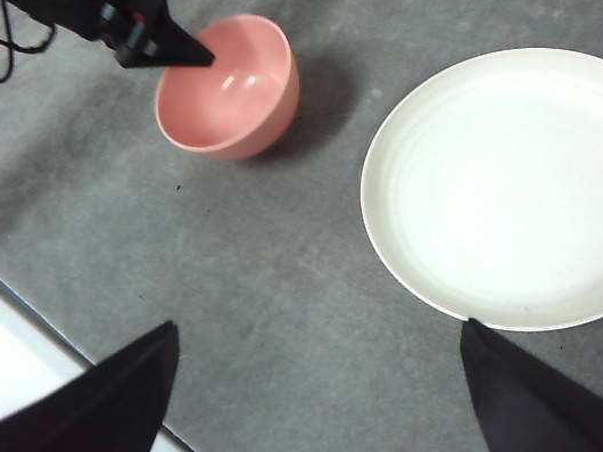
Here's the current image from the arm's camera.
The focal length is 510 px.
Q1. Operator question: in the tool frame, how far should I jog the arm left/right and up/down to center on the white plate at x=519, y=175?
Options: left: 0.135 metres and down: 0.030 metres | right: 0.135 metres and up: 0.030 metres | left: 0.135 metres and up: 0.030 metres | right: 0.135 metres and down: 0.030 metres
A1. right: 0.135 metres and down: 0.030 metres

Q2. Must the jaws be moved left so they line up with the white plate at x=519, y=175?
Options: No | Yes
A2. No

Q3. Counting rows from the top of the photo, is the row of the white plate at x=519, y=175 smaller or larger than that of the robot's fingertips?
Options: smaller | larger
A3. smaller

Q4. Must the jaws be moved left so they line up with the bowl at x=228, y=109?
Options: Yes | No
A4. Yes

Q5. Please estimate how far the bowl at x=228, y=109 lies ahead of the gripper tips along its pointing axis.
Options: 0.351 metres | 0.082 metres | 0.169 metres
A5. 0.351 metres

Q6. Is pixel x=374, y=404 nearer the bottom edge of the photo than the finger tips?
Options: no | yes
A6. yes

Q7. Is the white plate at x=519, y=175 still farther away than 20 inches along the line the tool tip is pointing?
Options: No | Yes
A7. No

